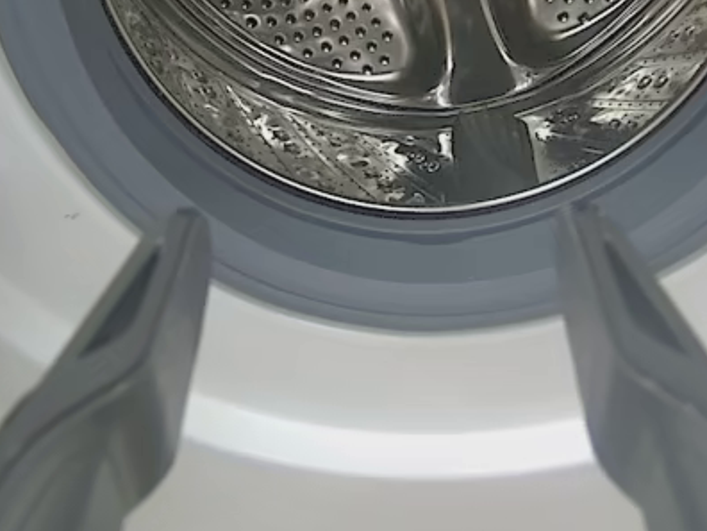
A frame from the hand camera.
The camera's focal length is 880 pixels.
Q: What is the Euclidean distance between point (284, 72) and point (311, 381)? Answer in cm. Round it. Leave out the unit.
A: 40
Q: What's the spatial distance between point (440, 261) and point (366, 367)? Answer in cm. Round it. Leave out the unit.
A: 6
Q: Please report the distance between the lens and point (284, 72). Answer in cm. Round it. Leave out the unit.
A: 77
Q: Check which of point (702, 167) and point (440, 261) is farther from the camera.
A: point (440, 261)
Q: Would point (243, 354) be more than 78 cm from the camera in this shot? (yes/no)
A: no
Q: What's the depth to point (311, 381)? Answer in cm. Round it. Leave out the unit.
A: 45
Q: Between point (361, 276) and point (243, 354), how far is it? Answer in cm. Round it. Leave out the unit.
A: 8
